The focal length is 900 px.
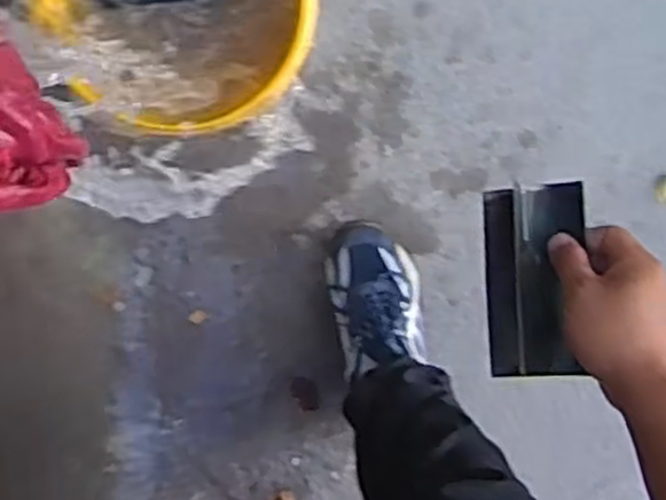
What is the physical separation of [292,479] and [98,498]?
25.3 cm

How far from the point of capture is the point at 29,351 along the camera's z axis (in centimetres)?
118.3

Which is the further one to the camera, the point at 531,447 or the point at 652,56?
the point at 531,447

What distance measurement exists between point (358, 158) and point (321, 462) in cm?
40.5

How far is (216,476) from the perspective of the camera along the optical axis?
1.215 meters

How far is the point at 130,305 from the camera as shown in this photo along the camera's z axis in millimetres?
1172

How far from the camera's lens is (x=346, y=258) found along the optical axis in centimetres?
112.1

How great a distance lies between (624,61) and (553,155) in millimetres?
152

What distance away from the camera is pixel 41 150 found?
45.3 cm

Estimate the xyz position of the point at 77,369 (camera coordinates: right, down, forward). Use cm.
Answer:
(-32.6, 15.1, 118.7)

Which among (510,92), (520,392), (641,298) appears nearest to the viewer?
(641,298)

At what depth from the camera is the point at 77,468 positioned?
3.960ft

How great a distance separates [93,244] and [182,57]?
1.133 ft

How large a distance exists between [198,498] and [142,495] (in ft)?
0.237

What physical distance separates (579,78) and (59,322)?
28.90 inches

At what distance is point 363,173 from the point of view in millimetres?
1149

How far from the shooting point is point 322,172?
115.7cm

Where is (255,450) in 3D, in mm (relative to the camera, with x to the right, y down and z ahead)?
(-100, 259, 1209)

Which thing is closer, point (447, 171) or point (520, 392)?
point (447, 171)

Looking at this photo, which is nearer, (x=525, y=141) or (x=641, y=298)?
(x=641, y=298)

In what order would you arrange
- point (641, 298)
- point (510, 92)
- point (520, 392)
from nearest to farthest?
1. point (641, 298)
2. point (510, 92)
3. point (520, 392)

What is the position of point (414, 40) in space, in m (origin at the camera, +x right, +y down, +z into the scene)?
(0.103, -0.263, 1.113)

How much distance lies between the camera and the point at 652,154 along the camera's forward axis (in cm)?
116.0
